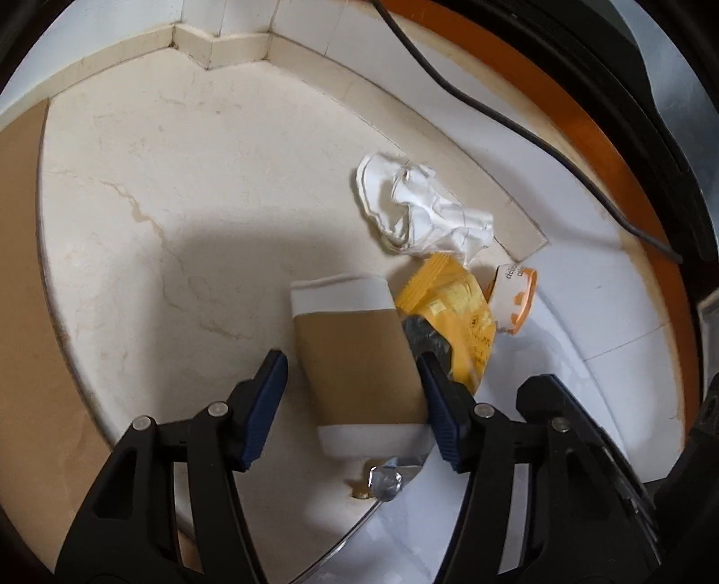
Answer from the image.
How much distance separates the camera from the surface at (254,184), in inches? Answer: Roughly 6.8 inches.
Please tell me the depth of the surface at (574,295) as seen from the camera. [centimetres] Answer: Depth: 21.4 centimetres.
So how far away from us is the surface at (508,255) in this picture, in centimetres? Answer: Looks like 24.7 centimetres.
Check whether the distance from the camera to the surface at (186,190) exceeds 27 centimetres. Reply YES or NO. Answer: NO
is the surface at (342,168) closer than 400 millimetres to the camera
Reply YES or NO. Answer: YES
